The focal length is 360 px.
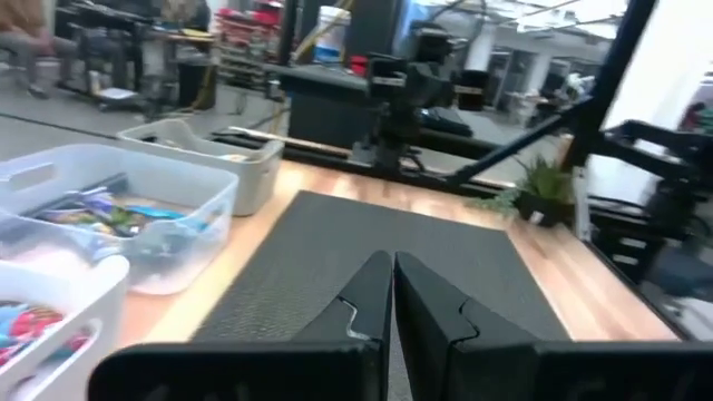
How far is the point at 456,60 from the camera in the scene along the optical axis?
51.7 cm

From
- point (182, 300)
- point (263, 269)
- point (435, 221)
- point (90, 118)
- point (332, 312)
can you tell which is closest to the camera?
point (332, 312)

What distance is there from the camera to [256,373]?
3.6cm

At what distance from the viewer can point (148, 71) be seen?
344.3 centimetres

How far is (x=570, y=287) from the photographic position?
1.632 feet

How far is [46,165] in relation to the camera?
414mm

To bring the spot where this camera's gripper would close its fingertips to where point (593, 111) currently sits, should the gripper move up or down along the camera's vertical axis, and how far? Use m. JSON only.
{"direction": "up", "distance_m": 0.189}

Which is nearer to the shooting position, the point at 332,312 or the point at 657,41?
the point at 332,312

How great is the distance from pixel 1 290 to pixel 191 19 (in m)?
3.811

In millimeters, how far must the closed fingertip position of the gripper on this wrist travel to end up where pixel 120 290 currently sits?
222

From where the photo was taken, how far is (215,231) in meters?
0.396

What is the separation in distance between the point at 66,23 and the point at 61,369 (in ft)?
13.908

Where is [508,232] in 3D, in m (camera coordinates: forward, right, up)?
(0.613, 0.254, -0.048)

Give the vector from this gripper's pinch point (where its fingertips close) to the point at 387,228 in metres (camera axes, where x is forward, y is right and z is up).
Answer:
(0.441, 0.032, -0.019)

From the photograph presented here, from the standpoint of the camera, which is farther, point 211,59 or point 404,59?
point 211,59

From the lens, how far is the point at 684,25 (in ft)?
10.569

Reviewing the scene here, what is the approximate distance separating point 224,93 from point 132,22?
0.962m

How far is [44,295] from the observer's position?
0.266 meters

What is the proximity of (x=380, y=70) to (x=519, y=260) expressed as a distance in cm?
36.0

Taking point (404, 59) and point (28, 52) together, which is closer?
point (404, 59)

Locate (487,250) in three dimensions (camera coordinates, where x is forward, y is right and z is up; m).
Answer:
(0.549, 0.195, -0.071)

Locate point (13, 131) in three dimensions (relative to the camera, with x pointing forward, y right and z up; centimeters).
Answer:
(220.1, -213.0, 44.3)

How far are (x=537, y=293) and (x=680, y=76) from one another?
4195 mm

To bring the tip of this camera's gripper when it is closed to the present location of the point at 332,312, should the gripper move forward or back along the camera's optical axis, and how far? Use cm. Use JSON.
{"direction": "back", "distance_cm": 4.1}

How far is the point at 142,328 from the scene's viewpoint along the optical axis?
1.044 ft

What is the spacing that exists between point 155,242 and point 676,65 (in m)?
4.537

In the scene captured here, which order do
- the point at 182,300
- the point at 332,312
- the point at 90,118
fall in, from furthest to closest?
the point at 90,118, the point at 182,300, the point at 332,312
